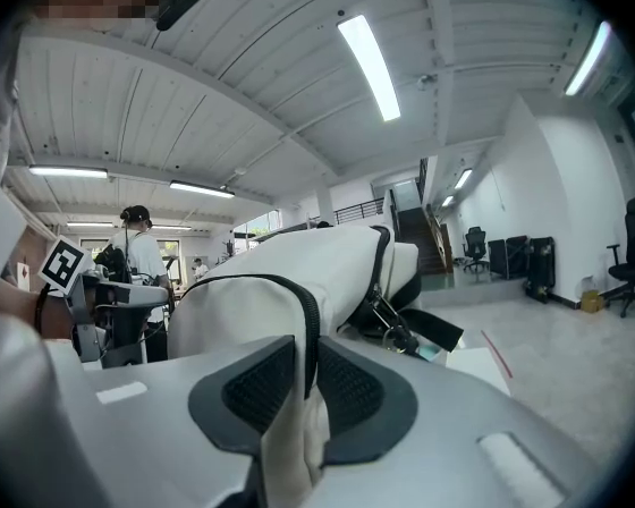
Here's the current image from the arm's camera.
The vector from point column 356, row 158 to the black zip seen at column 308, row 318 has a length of three hundred fifty-one centimetres.
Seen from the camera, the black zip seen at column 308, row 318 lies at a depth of eleven centimetres.
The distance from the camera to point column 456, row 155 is two hundred seventy-nine centimetres.
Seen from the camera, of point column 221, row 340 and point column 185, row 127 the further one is point column 185, row 127.
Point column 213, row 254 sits five hundred centimetres from the camera.
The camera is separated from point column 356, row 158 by two hundred ninety-eight centimetres.
